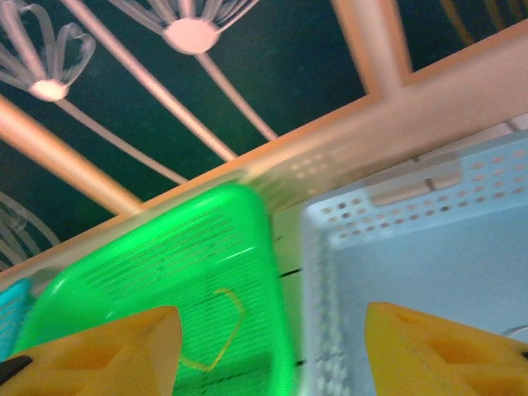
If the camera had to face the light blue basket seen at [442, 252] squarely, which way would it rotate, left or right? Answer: Right.
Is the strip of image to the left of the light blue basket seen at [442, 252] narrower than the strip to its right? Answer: No.
